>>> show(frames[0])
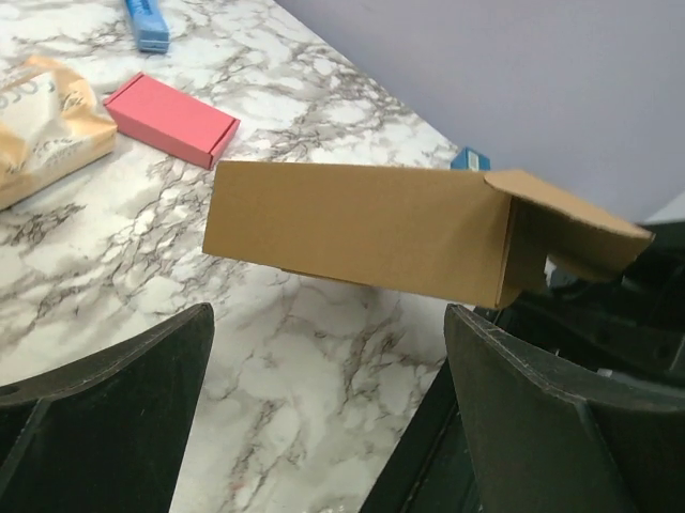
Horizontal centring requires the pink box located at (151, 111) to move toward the right.
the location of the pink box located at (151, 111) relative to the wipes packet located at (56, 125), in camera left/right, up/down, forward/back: 4 cm to the right, 5 cm up and 10 cm forward
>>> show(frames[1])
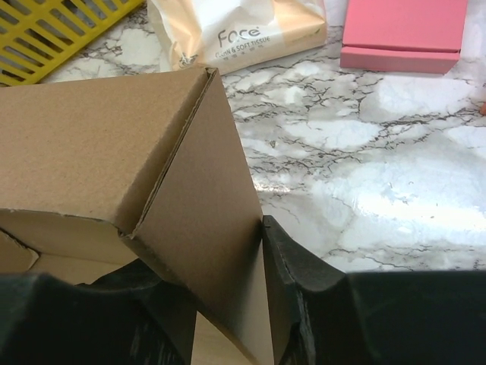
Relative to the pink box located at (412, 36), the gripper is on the left.
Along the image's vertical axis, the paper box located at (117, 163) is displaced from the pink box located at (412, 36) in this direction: down.
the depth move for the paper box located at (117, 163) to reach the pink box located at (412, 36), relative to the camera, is farther
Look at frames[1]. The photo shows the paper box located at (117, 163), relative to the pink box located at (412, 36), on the left.
